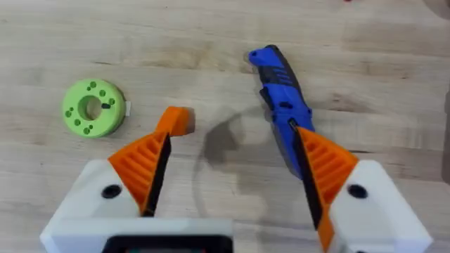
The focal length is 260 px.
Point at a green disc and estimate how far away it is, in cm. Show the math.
Location: (89, 90)
Endpoints: (62, 108), (125, 108)
Span in the image = 125 - 62 = 63 px
Physical span: about 9.2 cm
Depth = focal length * physical span / span in the image = 260 * 9.2 / 63 = 38.0 cm
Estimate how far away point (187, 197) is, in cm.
39.1
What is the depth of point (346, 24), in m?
0.39
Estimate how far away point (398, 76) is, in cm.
38.1
